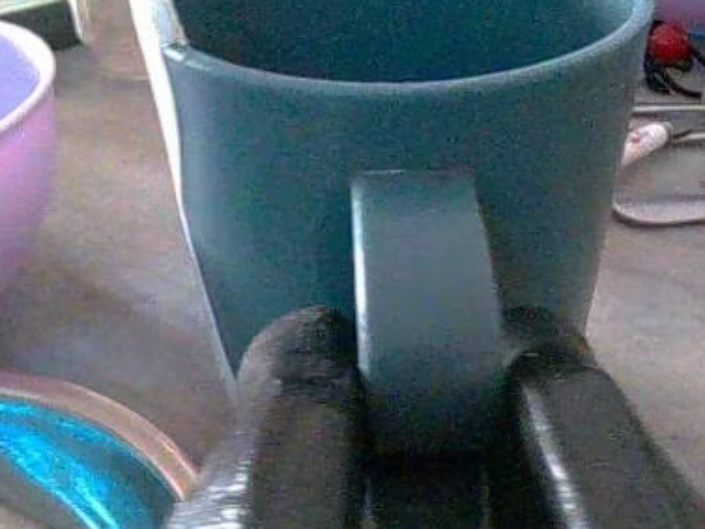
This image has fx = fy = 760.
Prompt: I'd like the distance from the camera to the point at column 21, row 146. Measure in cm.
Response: Approximately 15.7 centimeters.

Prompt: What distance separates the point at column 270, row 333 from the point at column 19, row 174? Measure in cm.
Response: Approximately 9.9 centimeters.

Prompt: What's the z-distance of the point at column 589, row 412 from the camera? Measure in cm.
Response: Approximately 6.7 centimeters.

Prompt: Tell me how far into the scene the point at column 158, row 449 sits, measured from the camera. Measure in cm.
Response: Approximately 12.4 centimeters.

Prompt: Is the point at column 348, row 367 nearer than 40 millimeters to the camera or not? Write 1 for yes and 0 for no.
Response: 0

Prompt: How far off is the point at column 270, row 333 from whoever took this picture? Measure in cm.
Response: Approximately 8.5 centimeters.

